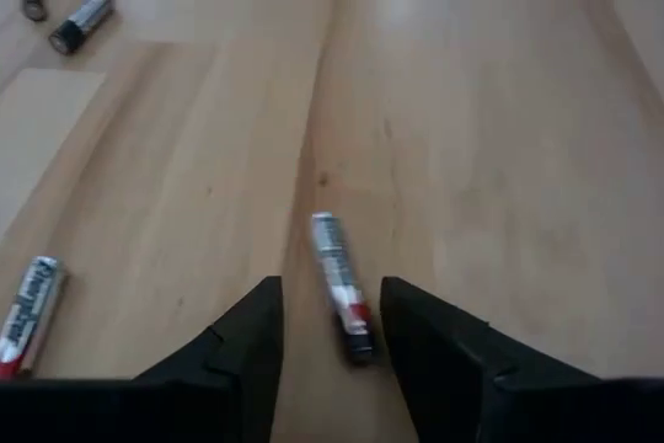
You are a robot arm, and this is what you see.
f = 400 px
1. Would you disagree or agree with calling it a mistake to say the copper-and-black battery at (x=69, y=36) is right of the gripper from the camera's view?
a. disagree b. agree
b
2. Suppose the copper-and-black battery at (x=69, y=36) gets flicked horizontally so it leaves the picture as soon as possible. Does it go left or right?
a. right b. left
b
